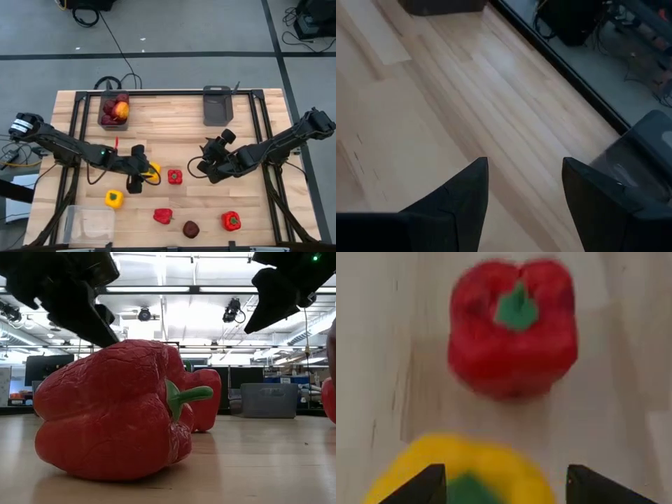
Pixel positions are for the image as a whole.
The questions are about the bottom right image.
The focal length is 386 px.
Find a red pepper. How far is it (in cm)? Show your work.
Pixel: (512, 323)
Edges: (452, 330), (576, 327)
Size in the image = √((576 - 452)² + (330 - 327)²) = 124 px
Physical size ≈ 5.6 cm
Distance from the camera = focal length · physical size / size in the image = 386 · 5.6 / 124 = 17.4 cm
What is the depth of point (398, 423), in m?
0.228
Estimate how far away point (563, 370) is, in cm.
17.5
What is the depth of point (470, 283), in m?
0.183
